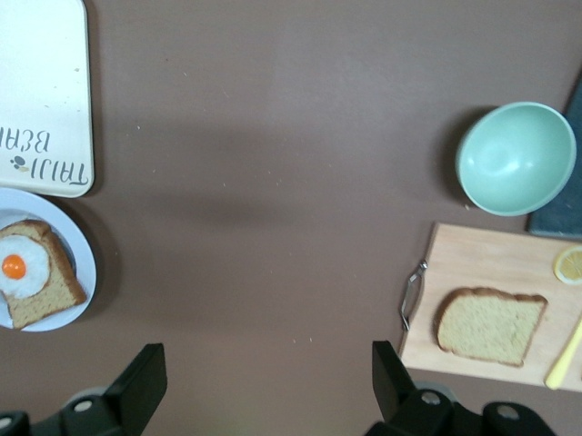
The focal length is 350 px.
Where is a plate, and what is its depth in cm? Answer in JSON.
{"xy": [19, 204], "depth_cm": 47.1}
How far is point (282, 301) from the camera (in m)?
0.53
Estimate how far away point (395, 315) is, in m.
0.54
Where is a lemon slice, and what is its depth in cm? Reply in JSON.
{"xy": [568, 261], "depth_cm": 49.0}
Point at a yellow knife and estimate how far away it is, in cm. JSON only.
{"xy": [556, 374], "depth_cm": 54.4}
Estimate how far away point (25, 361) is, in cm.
58.5
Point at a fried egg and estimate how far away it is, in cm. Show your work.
Location: (25, 272)
Endpoints: (25, 236), (25, 297)
Apparent size = 297 − 236 = 61 px
True size ≈ 8.7 cm
Distance from the camera = focal length × true size ÷ apparent size = 350 × 8.7 ÷ 61 = 49.9 cm
